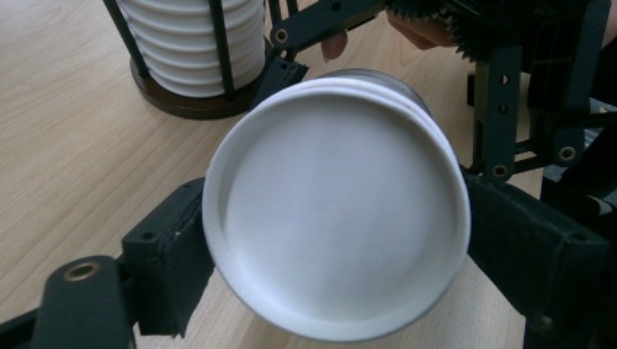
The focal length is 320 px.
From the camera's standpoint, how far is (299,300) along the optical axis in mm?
78

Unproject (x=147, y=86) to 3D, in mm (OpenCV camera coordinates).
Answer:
(-114, -62, 222)

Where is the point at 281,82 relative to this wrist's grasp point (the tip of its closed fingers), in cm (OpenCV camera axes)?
(-2.0, -4.5, 1.3)

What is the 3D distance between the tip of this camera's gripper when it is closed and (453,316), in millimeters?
119

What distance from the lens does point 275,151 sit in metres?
0.07

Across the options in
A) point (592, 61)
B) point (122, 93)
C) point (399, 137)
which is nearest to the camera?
point (399, 137)

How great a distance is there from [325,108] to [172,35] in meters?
0.15

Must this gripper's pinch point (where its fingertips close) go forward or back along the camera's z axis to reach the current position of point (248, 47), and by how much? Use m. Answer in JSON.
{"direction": "forward", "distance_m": 0.094}

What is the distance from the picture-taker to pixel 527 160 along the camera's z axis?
0.394 feet

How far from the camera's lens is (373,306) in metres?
0.08

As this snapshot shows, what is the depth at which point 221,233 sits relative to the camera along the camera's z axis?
7.5cm

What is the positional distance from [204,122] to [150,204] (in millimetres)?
69

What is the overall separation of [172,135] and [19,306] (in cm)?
12.0

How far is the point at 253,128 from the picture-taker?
69 millimetres

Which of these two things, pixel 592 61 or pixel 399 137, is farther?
pixel 592 61

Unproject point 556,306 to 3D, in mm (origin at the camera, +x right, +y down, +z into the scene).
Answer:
(51, 27, 64)

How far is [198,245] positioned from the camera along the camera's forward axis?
79 mm

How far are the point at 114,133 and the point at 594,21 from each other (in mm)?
247

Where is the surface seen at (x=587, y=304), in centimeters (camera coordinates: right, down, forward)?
(5.5, 2.6, 6.2)

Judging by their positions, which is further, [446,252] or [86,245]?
[86,245]

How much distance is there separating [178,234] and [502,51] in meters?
0.12

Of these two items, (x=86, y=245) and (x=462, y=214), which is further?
(x=86, y=245)

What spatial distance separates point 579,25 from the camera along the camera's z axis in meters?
0.10

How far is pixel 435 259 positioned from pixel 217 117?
19.0 cm

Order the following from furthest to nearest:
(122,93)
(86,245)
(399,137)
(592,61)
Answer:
(122,93), (86,245), (592,61), (399,137)

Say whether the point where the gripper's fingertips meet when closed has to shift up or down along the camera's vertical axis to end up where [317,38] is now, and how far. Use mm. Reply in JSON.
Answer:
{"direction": "up", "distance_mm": 59}

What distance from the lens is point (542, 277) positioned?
0.07 meters
